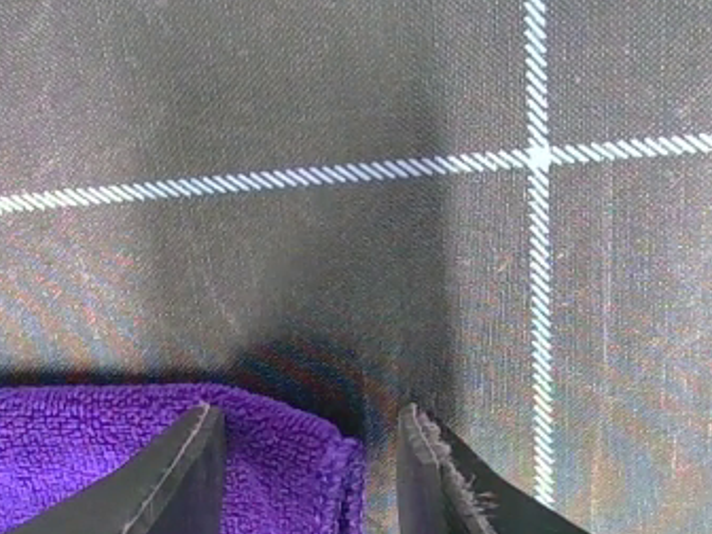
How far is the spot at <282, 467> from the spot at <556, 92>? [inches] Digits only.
3.1
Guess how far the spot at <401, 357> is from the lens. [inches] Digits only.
5.8
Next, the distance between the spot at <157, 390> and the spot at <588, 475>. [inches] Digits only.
3.2
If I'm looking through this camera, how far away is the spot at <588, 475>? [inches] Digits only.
5.9
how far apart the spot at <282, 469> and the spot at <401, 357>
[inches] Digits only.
1.2
